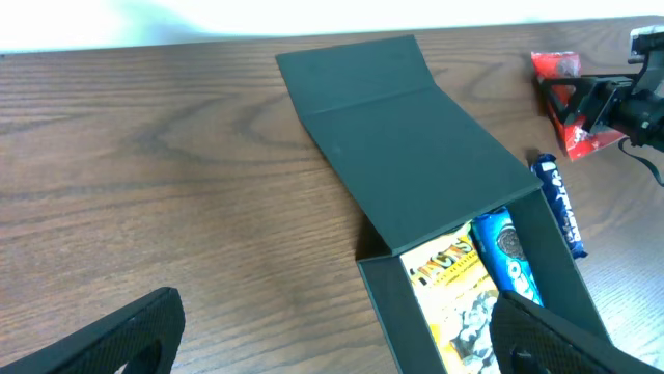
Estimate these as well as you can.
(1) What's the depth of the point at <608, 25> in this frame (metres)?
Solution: Roughly 0.643m.
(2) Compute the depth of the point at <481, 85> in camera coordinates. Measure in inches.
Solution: Roughly 18.9in from the viewpoint.
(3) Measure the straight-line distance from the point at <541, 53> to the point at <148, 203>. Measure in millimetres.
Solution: Just about 583mm.
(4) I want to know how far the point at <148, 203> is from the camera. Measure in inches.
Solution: Approximately 11.7in.
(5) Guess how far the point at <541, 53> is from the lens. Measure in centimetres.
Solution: About 52.3cm from the camera.
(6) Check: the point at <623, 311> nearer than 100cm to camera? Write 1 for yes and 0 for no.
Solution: 1
